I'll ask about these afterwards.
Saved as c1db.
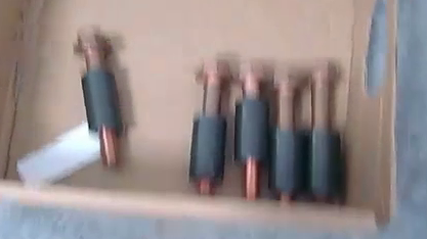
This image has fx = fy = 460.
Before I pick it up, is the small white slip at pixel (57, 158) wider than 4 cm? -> No.
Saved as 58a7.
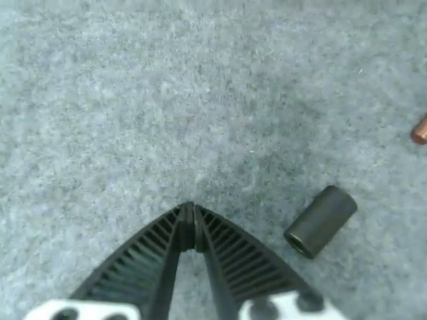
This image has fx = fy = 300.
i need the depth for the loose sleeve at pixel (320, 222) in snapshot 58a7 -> Its depth is about 14.2 cm.
